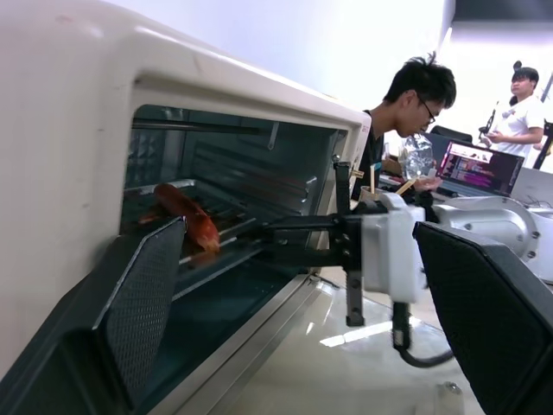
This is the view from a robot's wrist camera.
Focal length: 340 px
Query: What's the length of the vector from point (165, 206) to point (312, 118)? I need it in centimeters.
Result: The distance is about 17.9 cm.
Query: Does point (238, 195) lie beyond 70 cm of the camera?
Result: no
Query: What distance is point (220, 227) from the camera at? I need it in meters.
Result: About 0.323 m from the camera.
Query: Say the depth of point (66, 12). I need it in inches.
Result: Around 3.0 in.
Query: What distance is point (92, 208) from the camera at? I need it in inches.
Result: About 3.4 in from the camera.
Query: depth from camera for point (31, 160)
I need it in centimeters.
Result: I'd estimate 8.1 cm.
